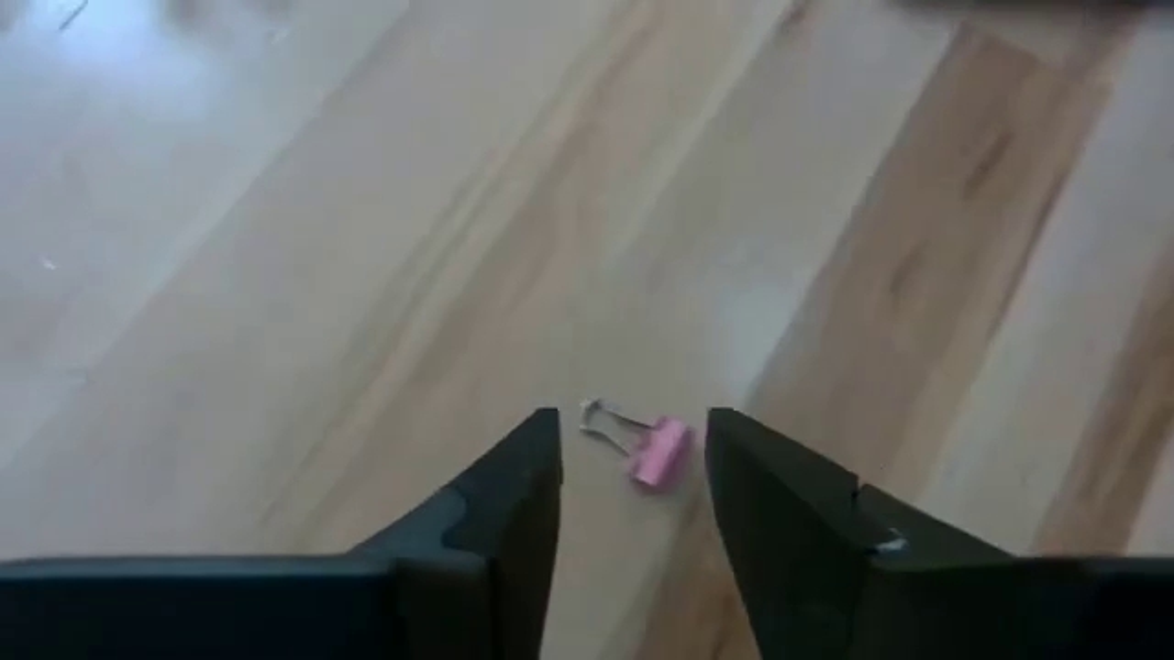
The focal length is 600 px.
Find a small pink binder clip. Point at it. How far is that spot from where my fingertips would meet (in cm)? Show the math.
Where the fingertips would meet: pixel (646, 439), depth ≈ 11.0 cm
Small pink binder clip: pixel (657, 451), depth ≈ 13.7 cm
Ahead = object depth - fingertip depth = 13.7 - 11.0 = 2.7 cm
Right of the fingertips ≈ 0.5 cm
Down from the fingertips ≈ 0.8 cm
Straight-line distance = sqrt(ahead^2 + right^2 + down^2) = sqrt(2.7^2 + 0.5^2 + 0.8^2) = 2.9 cm
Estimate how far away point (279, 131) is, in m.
0.156
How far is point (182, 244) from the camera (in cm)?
14.8
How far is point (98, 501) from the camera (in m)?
0.132
